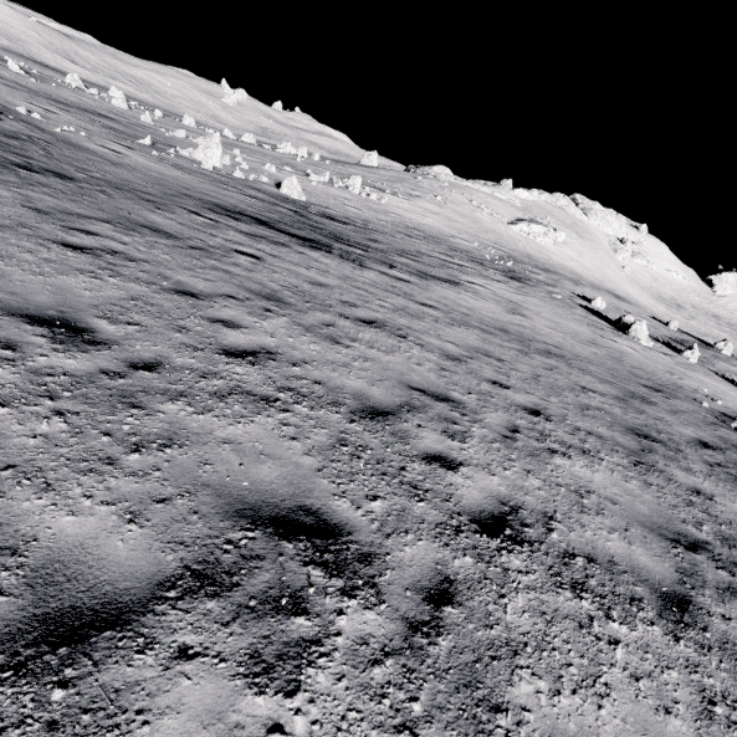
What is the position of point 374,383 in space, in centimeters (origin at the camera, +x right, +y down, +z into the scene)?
(10, 25, 665)

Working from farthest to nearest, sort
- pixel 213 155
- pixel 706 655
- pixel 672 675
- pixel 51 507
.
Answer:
pixel 213 155 > pixel 706 655 > pixel 672 675 > pixel 51 507

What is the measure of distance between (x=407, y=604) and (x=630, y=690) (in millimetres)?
2033

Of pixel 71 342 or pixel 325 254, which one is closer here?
pixel 71 342

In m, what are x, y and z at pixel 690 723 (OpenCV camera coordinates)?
(2.65, 2.92, 3.30)

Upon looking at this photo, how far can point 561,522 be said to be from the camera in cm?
511

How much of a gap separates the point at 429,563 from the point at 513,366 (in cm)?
783

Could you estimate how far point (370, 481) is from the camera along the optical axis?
14.6ft

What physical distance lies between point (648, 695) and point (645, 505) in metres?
3.64

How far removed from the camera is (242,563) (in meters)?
3.05

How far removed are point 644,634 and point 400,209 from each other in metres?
40.9

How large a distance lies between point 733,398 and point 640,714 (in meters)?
24.0

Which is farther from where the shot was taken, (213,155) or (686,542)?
(213,155)

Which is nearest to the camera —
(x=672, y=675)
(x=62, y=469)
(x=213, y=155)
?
(x=62, y=469)

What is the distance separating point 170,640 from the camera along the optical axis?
2438 mm

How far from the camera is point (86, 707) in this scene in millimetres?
2038

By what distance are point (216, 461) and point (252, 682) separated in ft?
6.36

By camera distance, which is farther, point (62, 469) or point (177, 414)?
point (177, 414)

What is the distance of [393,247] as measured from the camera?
889 inches

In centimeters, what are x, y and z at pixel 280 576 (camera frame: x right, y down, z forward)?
(-69, 162, 308)

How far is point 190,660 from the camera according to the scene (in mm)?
2388

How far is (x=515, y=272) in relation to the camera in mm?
32358

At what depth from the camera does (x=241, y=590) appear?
2868 mm
